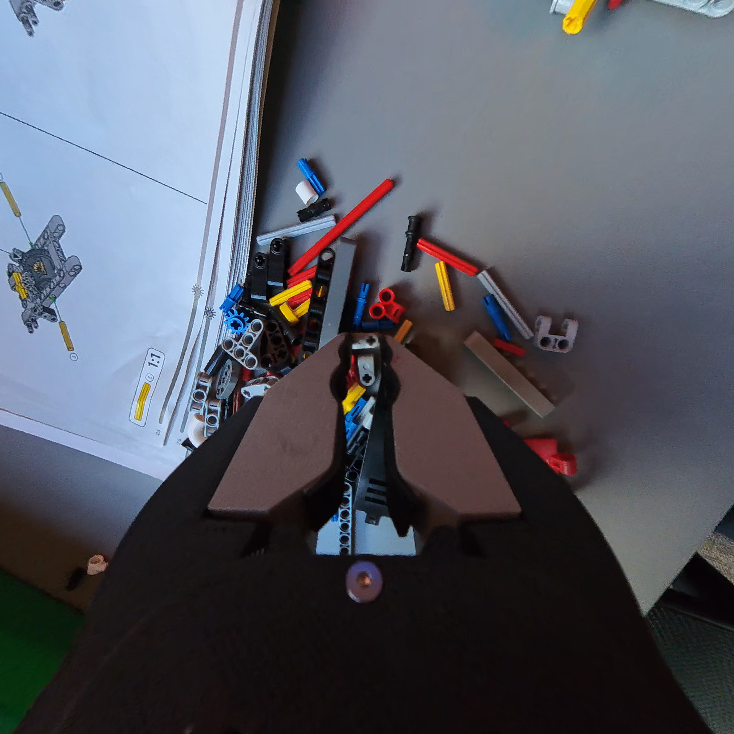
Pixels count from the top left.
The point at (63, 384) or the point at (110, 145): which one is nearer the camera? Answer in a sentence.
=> I'd say the point at (110, 145).
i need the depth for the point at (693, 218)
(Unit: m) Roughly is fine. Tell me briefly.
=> 0.13 meters.
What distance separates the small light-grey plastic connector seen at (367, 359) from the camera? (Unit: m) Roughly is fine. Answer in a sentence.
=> It's 0.15 meters away.
